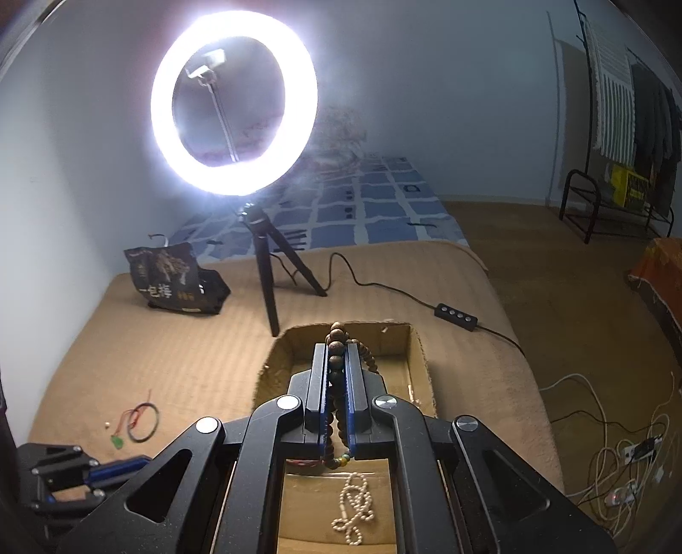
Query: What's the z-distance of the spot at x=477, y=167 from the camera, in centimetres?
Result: 139 centimetres
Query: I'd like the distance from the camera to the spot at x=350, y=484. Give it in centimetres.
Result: 21 centimetres
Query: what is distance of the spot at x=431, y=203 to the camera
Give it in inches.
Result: 31 inches
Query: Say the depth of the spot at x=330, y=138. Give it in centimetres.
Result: 93 centimetres
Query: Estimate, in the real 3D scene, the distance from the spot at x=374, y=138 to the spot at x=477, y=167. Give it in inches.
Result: 27 inches
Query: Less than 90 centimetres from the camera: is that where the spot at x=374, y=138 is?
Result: no
